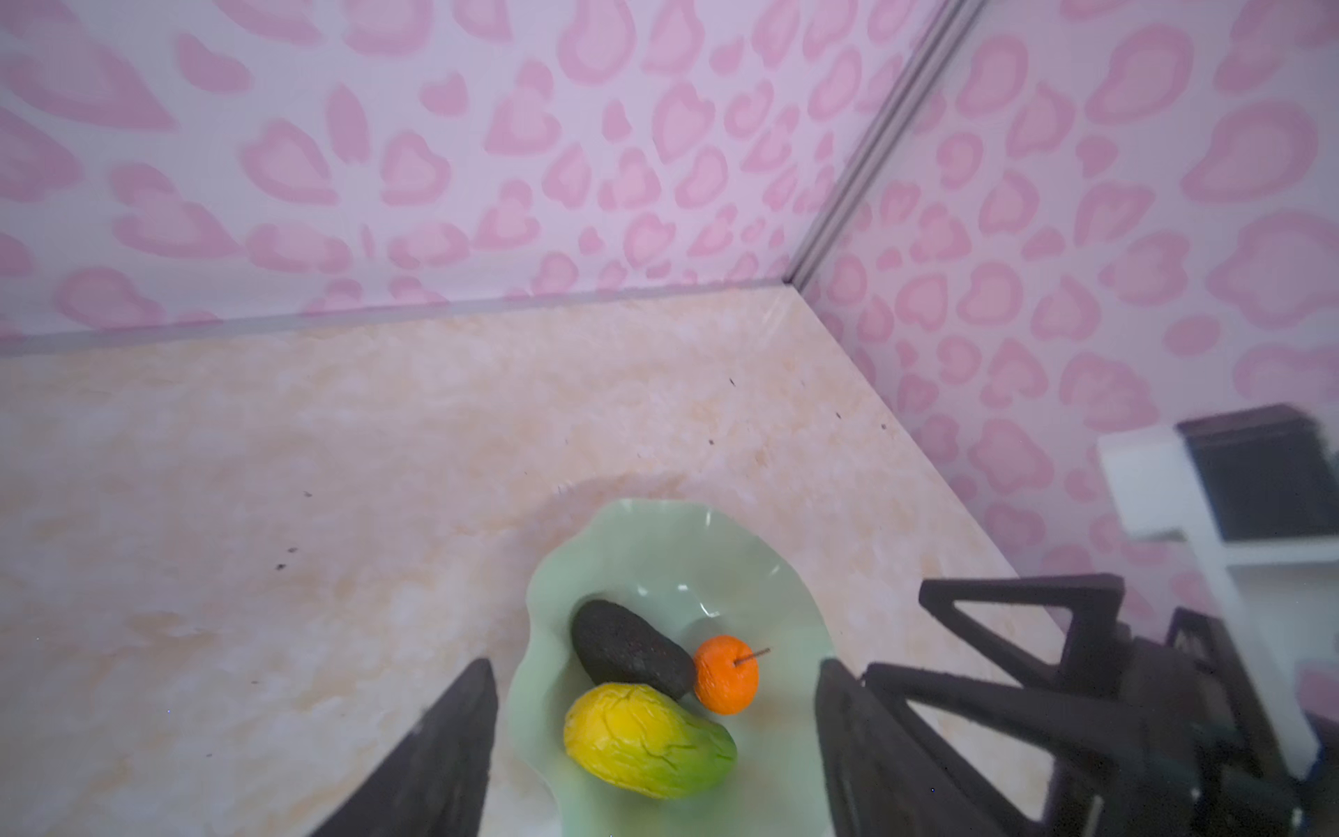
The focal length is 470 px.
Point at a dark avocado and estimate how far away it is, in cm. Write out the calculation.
Pixel: (625, 652)
Opposite edges: (573, 617), (681, 697)
Size in pixels = sqrt((681 - 573)^2 + (697 - 617)^2) = 134 px
Actual size ≈ 8.8 cm
Distance = focal length * actual size / size in pixels = 470 * 8.8 / 134 = 30.9 cm
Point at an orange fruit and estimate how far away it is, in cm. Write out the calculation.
Pixel: (727, 675)
Opposite edges: (697, 675), (758, 674)
Size in pixels = sqrt((758 - 697)^2 + (675 - 674)^2) = 61 px
Actual size ≈ 4.5 cm
Distance = focal length * actual size / size in pixels = 470 * 4.5 / 61 = 34.7 cm
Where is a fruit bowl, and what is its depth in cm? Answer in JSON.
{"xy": [662, 556], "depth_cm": 38.0}
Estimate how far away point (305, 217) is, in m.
0.401
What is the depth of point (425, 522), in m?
0.368
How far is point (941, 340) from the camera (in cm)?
62.0
